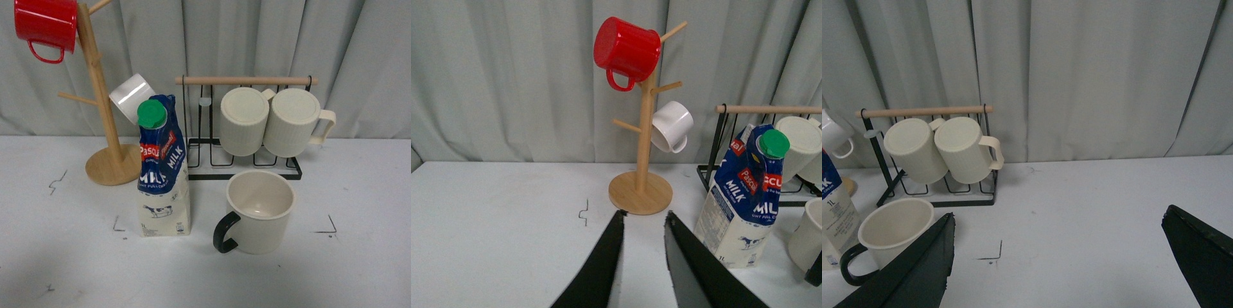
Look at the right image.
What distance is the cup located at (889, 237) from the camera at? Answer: 37.5 cm
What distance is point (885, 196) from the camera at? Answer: 51.6 cm
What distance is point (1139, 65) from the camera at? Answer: 47.9 cm
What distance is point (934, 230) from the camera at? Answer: 8.5 cm
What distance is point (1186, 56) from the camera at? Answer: 46.9 cm
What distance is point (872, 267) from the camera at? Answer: 38.4 cm
